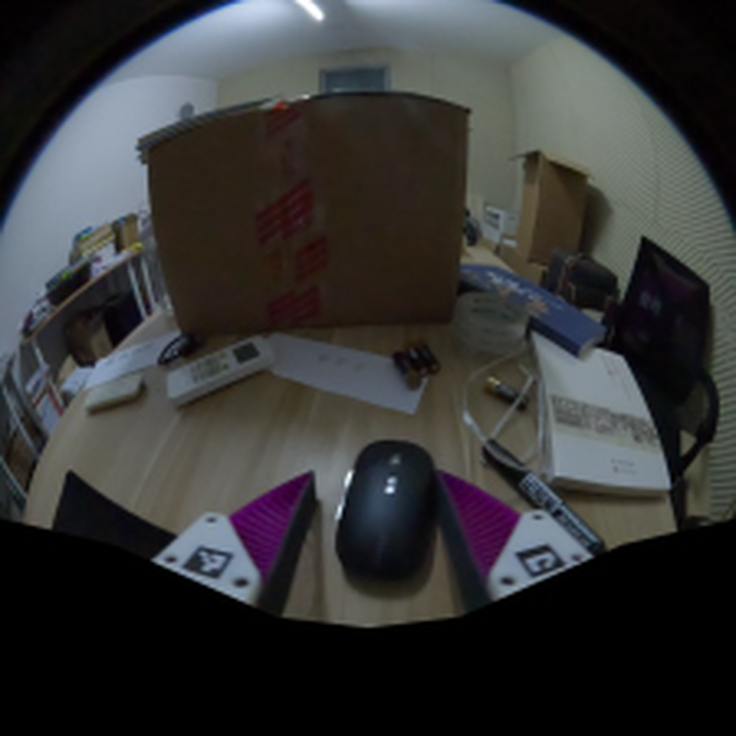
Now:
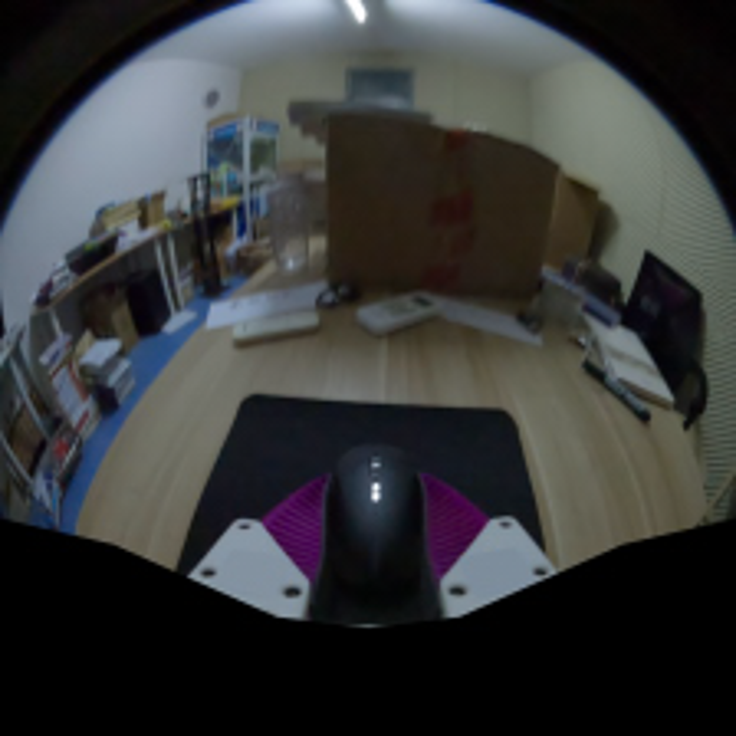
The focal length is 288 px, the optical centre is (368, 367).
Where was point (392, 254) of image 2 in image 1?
[228, 290]
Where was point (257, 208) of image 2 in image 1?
hidden
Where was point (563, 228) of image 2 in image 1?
[548, 219]
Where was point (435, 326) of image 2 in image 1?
[249, 389]
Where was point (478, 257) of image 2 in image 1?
[340, 275]
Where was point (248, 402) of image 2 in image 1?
[71, 474]
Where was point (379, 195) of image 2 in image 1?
[197, 224]
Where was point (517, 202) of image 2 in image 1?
[390, 180]
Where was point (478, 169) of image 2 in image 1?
[314, 149]
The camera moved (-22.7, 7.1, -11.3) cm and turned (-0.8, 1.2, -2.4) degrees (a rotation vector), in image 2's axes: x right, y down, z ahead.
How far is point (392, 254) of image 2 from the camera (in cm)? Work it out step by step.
Same point in image 1: (228, 290)
Lens distortion: too large to triangulate
Depth ≈ 44.6 cm
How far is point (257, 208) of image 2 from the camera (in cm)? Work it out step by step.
Same point in image 1: hidden, so can't triangulate
Depth ≈ 288.8 cm
